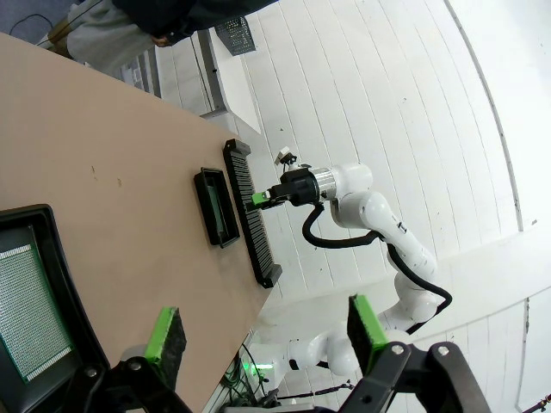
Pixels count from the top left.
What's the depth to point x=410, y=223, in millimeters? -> about 2012 mm
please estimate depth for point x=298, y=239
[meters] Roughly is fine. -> about 2.13 m
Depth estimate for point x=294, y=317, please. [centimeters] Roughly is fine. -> about 213 cm
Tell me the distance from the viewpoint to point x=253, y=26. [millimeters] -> about 2105 mm
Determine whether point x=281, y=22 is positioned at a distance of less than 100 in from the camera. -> yes
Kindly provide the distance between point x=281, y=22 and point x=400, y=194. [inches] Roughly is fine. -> about 61 in
